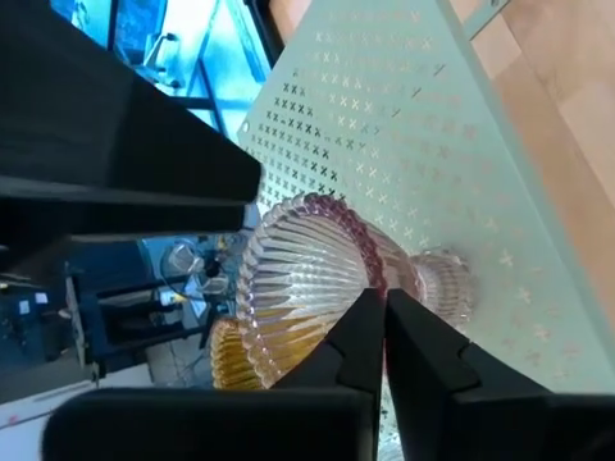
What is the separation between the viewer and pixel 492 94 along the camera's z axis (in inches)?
6.72

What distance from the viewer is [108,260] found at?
3.73 metres

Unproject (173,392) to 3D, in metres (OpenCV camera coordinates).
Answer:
(-0.011, 0.014, 0.036)

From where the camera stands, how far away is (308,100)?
0.27m

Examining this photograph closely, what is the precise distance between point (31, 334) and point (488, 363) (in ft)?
11.43

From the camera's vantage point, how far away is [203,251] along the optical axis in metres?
2.50

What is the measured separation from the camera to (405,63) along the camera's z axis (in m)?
0.20

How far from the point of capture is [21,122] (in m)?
0.08

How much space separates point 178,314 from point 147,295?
11.70 inches

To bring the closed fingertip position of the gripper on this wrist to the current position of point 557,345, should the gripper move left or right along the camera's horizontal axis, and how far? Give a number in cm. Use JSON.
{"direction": "right", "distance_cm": 7.8}

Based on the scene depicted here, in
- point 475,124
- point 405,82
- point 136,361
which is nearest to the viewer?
point 475,124

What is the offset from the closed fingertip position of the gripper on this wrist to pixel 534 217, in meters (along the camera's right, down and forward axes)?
(0.069, -0.025, 0.046)

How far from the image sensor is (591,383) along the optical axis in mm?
143

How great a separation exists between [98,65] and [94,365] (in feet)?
10.43

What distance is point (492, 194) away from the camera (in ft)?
0.55

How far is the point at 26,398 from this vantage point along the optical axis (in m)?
3.35

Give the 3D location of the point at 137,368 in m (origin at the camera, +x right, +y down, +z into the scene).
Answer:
(-1.506, 1.231, 3.810)

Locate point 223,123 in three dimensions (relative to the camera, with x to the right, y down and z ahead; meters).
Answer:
(-0.567, -0.732, 2.899)

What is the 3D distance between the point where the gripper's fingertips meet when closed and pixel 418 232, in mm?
107

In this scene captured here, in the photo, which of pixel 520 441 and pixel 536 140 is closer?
pixel 520 441

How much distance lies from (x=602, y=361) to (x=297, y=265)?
0.12m

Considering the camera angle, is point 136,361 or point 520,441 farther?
point 136,361

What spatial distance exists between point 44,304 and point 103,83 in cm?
339.8

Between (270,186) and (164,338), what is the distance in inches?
126.03

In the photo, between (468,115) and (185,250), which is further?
(185,250)

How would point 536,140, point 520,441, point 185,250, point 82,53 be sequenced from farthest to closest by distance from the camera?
point 185,250 → point 536,140 → point 82,53 → point 520,441

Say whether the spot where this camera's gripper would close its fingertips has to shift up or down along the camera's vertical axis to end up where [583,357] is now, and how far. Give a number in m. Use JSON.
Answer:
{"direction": "down", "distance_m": 0.027}
